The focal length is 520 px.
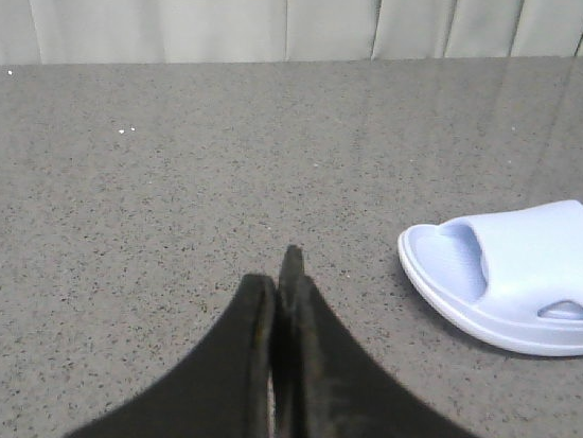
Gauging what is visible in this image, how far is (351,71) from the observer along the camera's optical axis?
2.216 feet

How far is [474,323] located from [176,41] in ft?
1.72

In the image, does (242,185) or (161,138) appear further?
(161,138)

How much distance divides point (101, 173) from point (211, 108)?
0.524 ft

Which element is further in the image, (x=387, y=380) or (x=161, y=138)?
(x=161, y=138)

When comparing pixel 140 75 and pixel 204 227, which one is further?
pixel 140 75

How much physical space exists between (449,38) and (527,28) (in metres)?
0.11

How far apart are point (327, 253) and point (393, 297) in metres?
0.06

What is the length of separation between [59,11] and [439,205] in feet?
1.68

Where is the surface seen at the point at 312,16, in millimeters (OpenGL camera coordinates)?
(27, 261, -660)

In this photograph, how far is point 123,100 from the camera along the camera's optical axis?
59.6 cm

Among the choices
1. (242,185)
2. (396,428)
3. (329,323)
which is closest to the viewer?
(396,428)

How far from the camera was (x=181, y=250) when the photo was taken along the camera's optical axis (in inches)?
15.71

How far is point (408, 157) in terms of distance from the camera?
1.685 ft

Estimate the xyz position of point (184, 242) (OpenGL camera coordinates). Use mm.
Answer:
(-83, -18, -407)

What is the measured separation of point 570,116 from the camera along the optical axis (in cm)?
59.0

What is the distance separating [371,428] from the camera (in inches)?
2.46

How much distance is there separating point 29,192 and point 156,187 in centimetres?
10.9

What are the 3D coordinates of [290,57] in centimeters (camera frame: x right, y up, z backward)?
(-0.1, 21.8, -69.4)

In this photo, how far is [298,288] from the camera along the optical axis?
0.10 m

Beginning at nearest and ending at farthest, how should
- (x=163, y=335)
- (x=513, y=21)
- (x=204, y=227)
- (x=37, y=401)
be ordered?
(x=37, y=401)
(x=163, y=335)
(x=204, y=227)
(x=513, y=21)

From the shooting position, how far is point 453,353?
333mm

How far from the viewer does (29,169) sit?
1.578ft
